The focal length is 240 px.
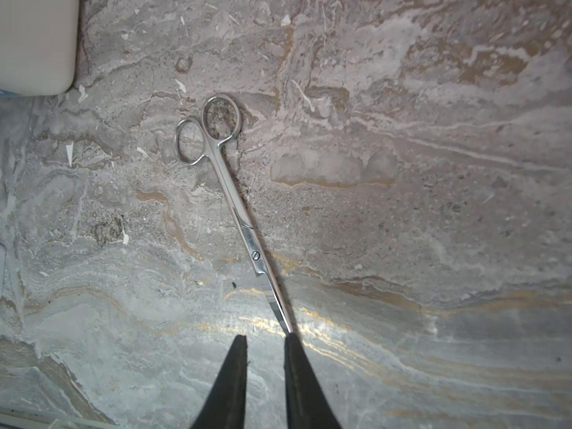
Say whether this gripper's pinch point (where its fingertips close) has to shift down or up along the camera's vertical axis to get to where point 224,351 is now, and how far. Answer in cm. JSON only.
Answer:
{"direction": "down", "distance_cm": 3.8}

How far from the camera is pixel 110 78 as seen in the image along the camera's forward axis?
0.179 meters

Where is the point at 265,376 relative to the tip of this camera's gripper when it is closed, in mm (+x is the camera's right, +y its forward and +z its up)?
(-4, 58, -47)

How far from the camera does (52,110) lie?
19.7 centimetres

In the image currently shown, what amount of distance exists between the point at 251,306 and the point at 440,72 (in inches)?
6.25

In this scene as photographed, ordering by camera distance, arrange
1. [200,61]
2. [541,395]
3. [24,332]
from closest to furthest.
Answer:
[541,395] → [200,61] → [24,332]

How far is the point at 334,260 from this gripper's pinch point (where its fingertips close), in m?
0.063

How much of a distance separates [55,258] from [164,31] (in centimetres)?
20.8

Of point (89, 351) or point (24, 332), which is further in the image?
point (24, 332)

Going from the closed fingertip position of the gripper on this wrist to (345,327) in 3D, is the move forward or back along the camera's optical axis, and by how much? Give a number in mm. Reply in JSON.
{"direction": "forward", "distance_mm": 45}

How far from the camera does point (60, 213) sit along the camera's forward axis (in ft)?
0.651

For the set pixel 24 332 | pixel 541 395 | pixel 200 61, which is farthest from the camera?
pixel 24 332

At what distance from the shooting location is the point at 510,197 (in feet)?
0.391

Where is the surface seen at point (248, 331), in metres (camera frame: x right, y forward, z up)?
(-0.025, 0.155, -0.071)

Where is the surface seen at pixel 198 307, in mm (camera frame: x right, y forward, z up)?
(-62, 164, -61)

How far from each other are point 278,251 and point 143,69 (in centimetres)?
16.2

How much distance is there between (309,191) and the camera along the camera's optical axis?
14.2cm

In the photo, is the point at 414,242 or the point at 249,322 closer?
the point at 414,242

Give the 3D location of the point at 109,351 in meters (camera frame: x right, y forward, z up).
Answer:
(-0.147, 0.188, -0.107)

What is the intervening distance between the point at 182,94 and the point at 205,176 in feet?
0.190

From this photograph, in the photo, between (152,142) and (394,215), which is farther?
(152,142)

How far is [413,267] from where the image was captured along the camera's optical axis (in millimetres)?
130

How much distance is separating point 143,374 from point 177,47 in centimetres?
23.2

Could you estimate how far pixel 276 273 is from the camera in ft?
0.485

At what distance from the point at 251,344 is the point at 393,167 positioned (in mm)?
131

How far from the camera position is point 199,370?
16.6 centimetres

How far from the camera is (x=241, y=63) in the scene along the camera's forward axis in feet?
0.491
